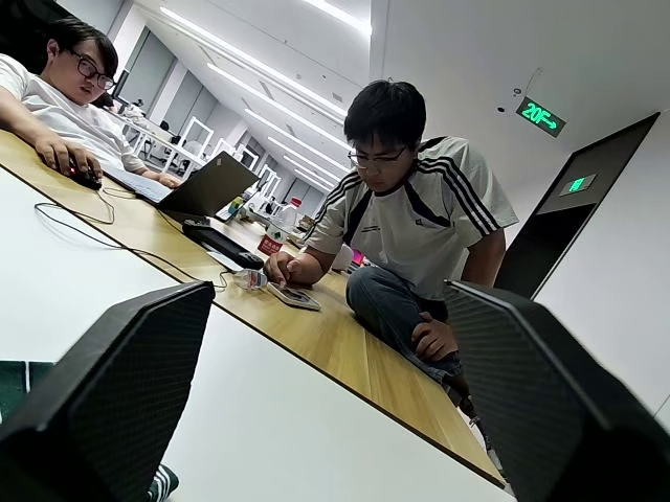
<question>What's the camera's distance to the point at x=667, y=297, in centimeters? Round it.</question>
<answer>122 centimeters, roughly.</answer>
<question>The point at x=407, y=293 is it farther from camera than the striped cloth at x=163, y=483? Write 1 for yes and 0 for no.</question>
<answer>1</answer>
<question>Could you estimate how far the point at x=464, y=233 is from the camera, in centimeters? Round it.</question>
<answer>Around 89 centimeters.</answer>
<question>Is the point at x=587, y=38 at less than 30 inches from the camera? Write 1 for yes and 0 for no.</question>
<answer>0</answer>
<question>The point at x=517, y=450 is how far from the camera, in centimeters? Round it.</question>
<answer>The camera is 7 centimeters from the point at x=517, y=450.</answer>
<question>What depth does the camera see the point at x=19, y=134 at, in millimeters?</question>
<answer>Somewhere near 696 millimeters.</answer>
